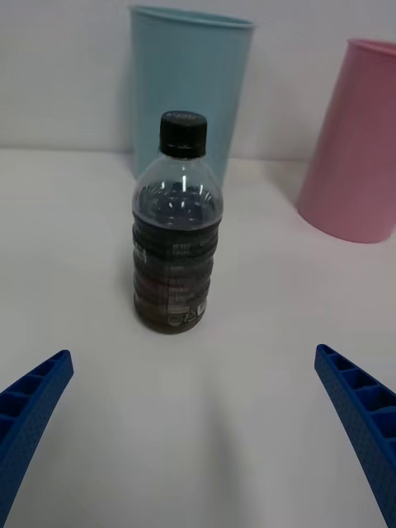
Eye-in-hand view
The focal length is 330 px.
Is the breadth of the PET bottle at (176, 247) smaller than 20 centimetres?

Yes.

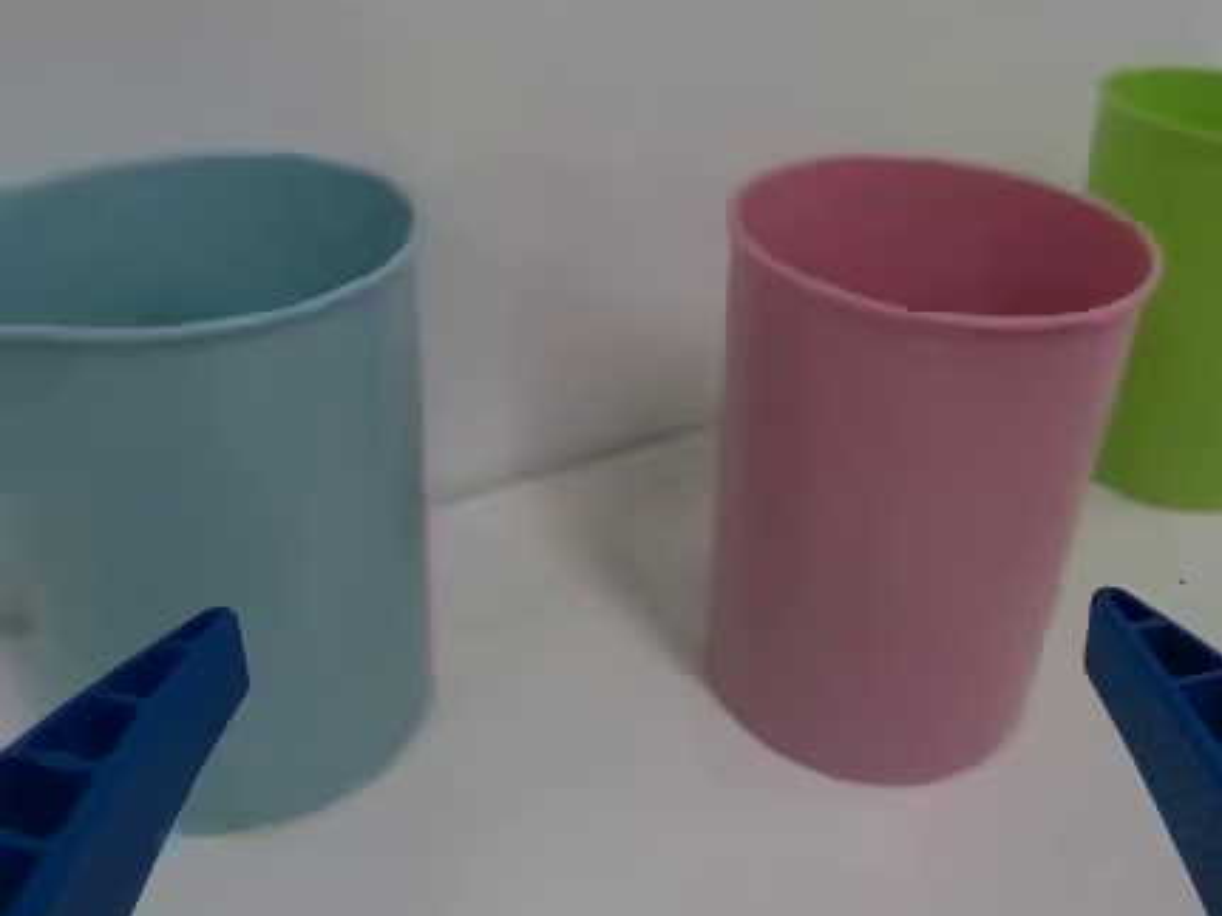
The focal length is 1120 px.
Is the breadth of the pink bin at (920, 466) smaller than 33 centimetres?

Yes.

